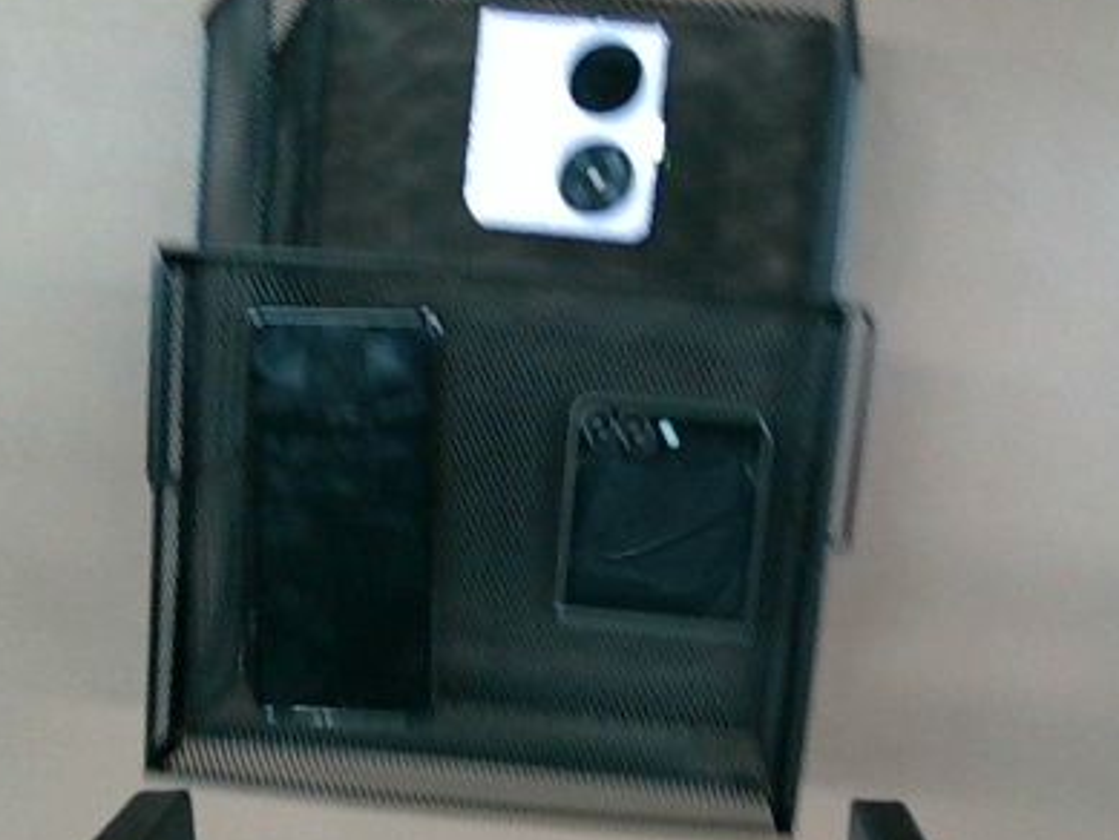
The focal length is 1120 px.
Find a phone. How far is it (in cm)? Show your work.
Position in the image: (340, 375)
Endpoints: (337, 710), (345, 307)
Apparent span = sqrt((345 - 337)^2 + (710 - 307)^2) = 403 px
Physical span ≈ 15.5 cm
Distance from the camera = focal length * physical span / apparent span = 1120 * 15.5 / 403 = 43.1 cm
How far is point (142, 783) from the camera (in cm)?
58.0
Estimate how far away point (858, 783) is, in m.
0.564
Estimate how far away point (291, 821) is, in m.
0.579
